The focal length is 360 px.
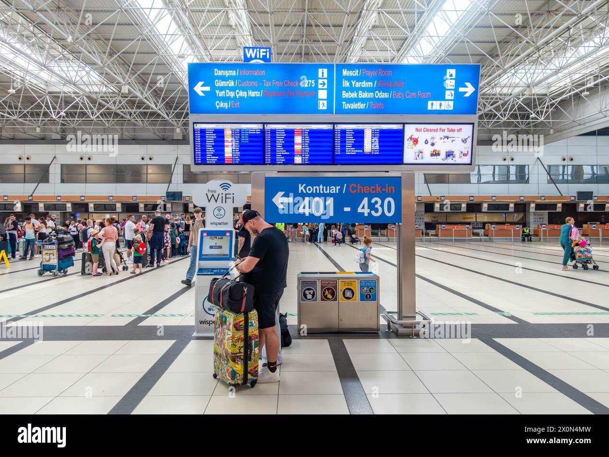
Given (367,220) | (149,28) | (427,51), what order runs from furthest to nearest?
(427,51) → (149,28) → (367,220)

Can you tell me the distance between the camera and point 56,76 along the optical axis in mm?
15109

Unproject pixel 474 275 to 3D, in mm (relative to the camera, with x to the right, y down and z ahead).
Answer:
(4771, 1311, 10105)

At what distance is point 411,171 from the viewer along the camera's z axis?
16.2ft

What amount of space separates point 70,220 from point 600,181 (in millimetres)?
38872

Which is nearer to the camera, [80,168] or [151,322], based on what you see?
[151,322]

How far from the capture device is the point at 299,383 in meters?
3.42

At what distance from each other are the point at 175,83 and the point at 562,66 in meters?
18.9

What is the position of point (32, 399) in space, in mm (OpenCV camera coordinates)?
(-2334, 1466, 3080)

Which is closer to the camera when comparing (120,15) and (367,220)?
(367,220)

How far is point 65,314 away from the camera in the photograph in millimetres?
5876

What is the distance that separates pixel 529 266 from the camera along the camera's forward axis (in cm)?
1192

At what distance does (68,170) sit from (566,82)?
32287 mm

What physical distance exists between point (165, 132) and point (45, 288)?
849 inches

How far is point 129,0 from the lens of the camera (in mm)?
11168

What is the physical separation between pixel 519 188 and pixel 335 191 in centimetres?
2751

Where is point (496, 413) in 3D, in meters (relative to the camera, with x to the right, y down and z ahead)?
(1.53, 1.47, 2.86)

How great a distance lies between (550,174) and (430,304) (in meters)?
26.5

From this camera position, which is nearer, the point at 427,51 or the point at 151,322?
the point at 151,322

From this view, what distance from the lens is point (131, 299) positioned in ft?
23.1

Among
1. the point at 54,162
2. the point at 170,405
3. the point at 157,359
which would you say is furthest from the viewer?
the point at 54,162

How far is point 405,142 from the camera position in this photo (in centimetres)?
492

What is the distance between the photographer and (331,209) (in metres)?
4.85
